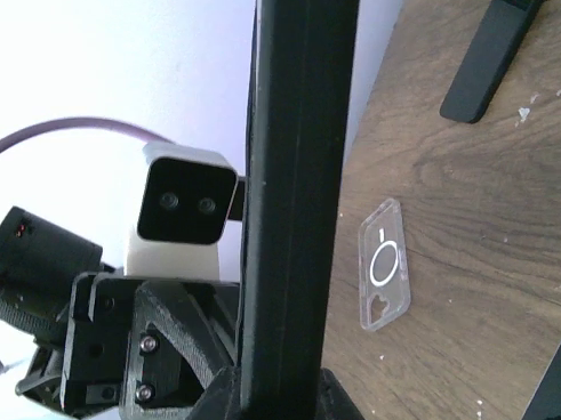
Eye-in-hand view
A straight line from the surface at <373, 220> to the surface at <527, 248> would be 245 millimeters long.
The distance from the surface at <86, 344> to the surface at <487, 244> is 325 millimeters.
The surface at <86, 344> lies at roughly 197 millimeters from the camera.
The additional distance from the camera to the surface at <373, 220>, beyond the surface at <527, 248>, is 234 millimeters.
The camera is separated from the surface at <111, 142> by 685 millimeters.
